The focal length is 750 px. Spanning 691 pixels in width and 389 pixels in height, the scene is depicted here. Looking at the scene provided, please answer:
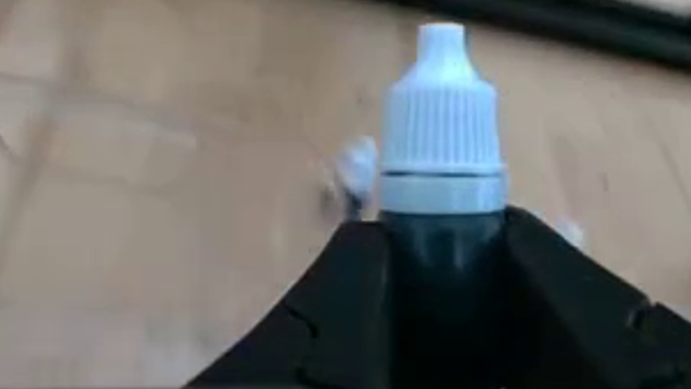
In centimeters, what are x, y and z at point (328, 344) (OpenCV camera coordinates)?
(-0.1, 1.3, 6.7)

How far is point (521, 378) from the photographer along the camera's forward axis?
0.280ft

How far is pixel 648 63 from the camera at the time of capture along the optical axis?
0.581 m

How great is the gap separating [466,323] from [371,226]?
17 mm

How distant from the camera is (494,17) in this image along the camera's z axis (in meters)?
0.554

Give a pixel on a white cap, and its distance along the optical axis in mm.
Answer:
(443, 130), 101 mm

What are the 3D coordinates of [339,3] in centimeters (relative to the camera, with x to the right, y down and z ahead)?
(-0.4, -13.9, 52.9)

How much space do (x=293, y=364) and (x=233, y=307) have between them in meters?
0.276

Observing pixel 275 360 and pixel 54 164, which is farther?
pixel 54 164

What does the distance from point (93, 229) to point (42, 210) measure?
0.024 m

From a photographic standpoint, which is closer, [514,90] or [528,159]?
[528,159]

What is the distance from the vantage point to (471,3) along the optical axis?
54.7cm

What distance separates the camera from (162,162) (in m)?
0.380

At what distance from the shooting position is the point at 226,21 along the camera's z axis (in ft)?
1.570

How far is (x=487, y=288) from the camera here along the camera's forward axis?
3.80 inches

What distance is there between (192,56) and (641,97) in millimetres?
331

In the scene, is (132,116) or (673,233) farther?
(673,233)

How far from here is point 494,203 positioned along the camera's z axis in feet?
0.327
